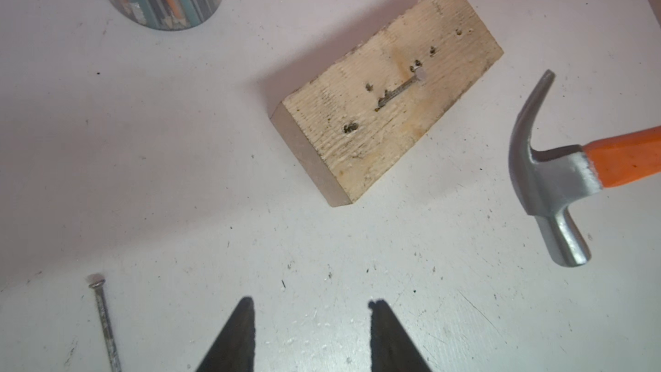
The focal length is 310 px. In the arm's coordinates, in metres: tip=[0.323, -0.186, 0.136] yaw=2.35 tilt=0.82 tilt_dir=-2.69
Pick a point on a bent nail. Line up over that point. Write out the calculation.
Bent nail: pixel (396, 91)
Spot straight below the gripper: (249, 277)
Offset right in the image ~ 0.090 m
Offset up in the image ~ 0.117 m
Image right, in the arm's axes = (cos(yaw), sin(yaw)) = (cos(2.35), sin(2.35)) = (-0.703, 0.711)
Image up, in the arm's axes = (-sin(yaw), cos(yaw)) = (-0.711, -0.703)
Move = offset right * image right + offset up * image up = 0.090 * (-0.703, 0.711) + 0.117 * (-0.711, -0.703) = (-0.146, -0.018) m
New position = tip + move = (0.323, -0.186) + (-0.146, -0.018) = (0.177, -0.204) m
Length of the move = sqrt((-0.146)**2 + (-0.018)**2) = 0.147 m
Lined up before moving (within 0.02 m)? 0.147 >= 0.02, so no
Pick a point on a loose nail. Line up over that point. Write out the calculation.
Loose nail: pixel (109, 341)
Spot straight below the gripper: (249, 277)
Offset right in the image ~ -0.078 m
Offset up in the image ~ -0.030 m
Image right, in the arm's axes = (cos(yaw), sin(yaw)) = (cos(2.35), sin(2.35)) = (-0.703, 0.711)
Image up, in the arm's axes = (-sin(yaw), cos(yaw)) = (-0.711, -0.703)
Move = offset right * image right + offset up * image up = -0.078 * (-0.703, 0.711) + (-0.030) * (-0.711, -0.703) = (0.076, -0.034) m
New position = tip + move = (0.323, -0.186) + (0.076, -0.034) = (0.399, -0.220) m
Length of the move = sqrt(0.076**2 + (-0.034)**2) = 0.083 m
Lined up before moving (within 0.02 m)? 0.083 >= 0.02, so no
